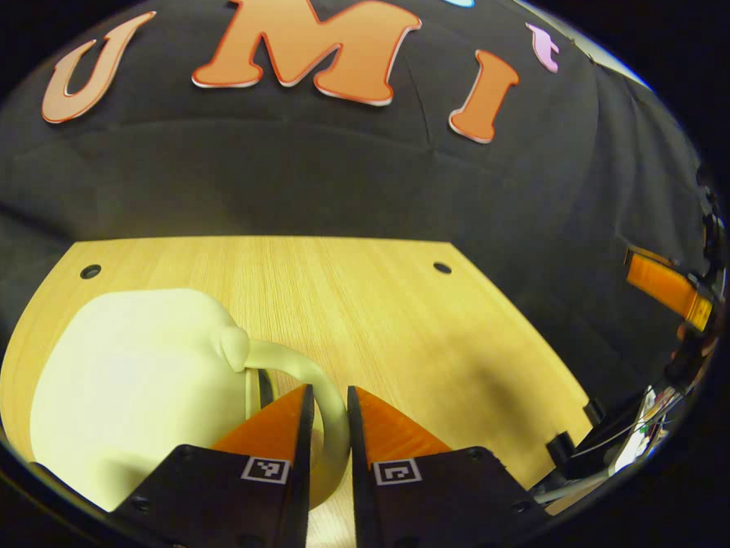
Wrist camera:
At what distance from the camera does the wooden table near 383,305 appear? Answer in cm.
56.3 cm
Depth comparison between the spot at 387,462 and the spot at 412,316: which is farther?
The spot at 412,316
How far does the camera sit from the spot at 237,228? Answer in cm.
55.5 cm
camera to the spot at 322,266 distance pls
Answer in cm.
60.9 cm
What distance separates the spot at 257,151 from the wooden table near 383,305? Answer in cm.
45.0 cm
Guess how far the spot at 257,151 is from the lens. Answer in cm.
42.6 cm
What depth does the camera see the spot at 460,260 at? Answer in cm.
80.8 cm
